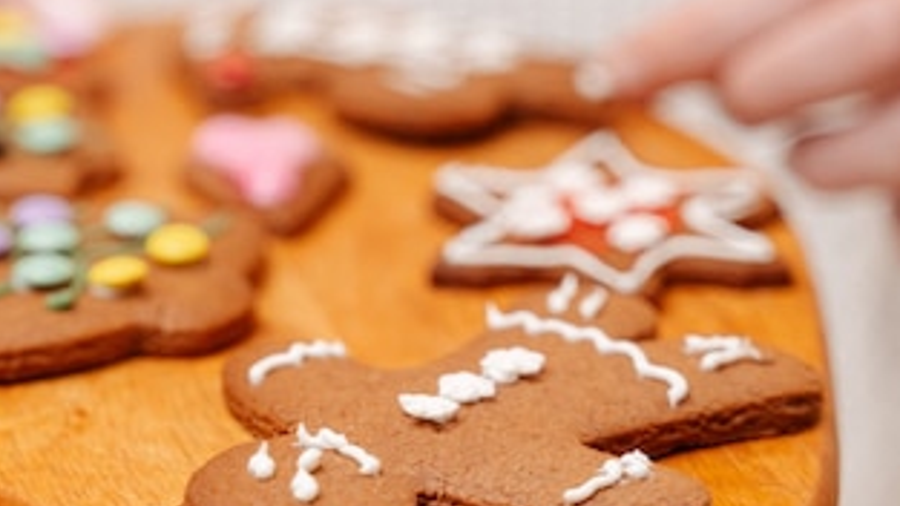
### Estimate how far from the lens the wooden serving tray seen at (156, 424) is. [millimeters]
Close to 555 millimeters.

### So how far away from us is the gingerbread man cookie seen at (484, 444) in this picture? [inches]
Estimated at 21.0 inches.

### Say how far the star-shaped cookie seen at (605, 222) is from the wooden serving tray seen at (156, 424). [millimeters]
~133 millimeters

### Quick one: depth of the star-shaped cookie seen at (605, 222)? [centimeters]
About 63.2 centimeters from the camera.

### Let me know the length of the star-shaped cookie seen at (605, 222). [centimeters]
Around 8.0 centimeters long.

